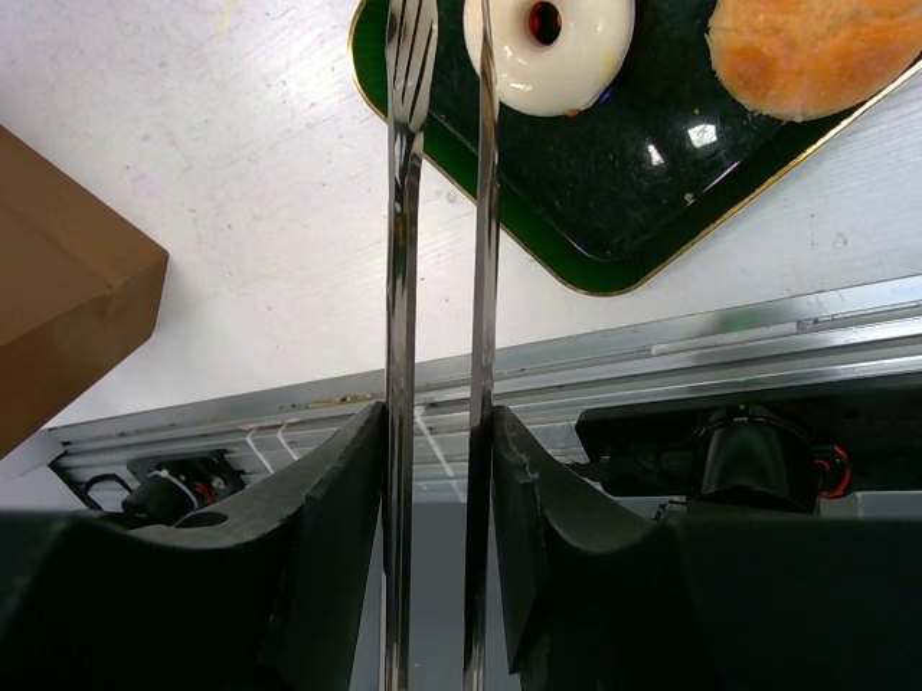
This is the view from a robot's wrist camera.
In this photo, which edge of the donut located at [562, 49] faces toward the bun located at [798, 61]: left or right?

right

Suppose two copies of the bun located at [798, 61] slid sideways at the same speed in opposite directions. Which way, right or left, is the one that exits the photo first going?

right

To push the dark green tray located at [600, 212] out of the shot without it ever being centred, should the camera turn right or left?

left

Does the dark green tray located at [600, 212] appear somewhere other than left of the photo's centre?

yes

